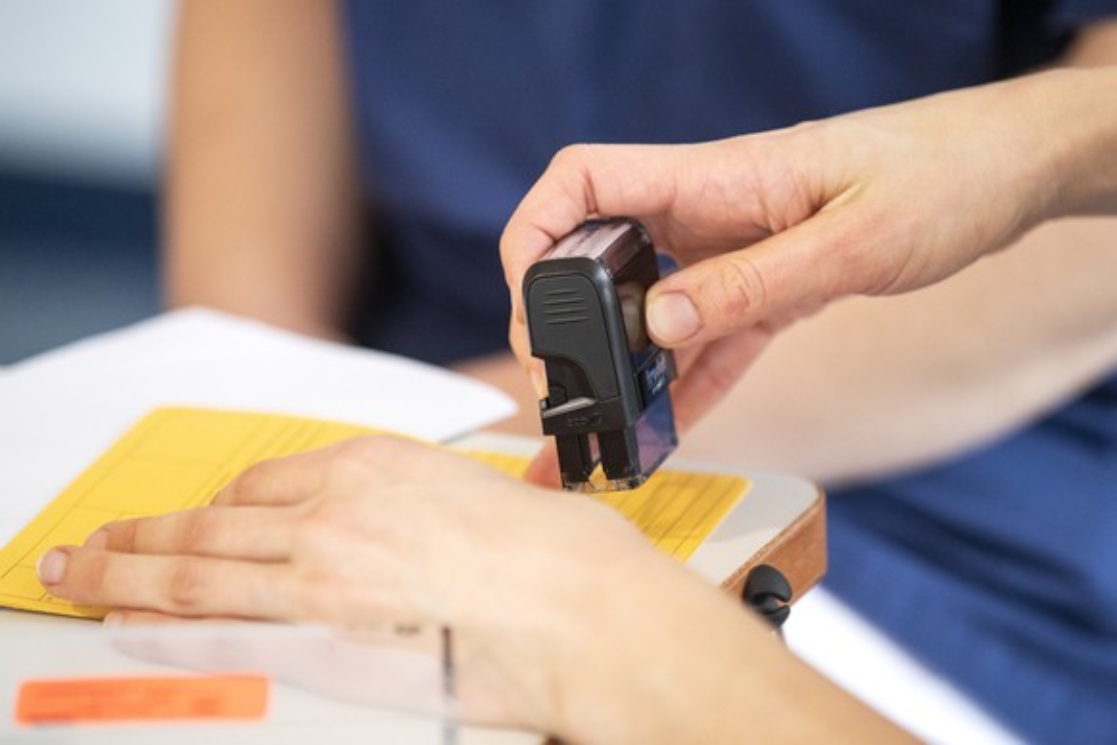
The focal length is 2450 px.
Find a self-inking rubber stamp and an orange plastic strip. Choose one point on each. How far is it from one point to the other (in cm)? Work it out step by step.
Self-inking rubber stamp: pixel (601, 356), depth ≈ 70.0 cm
Orange plastic strip: pixel (141, 699), depth ≈ 64.7 cm
Offset across the image ≈ 15.3 cm
Depth offset = 70.0 − 64.7 = 5.3 cm
Distance = √(offset across the image² + depth offset²) = √(15.3² + 5.3²) = 16.2 cm
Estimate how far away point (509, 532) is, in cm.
64.4
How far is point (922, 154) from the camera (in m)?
0.76
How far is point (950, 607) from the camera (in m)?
0.93
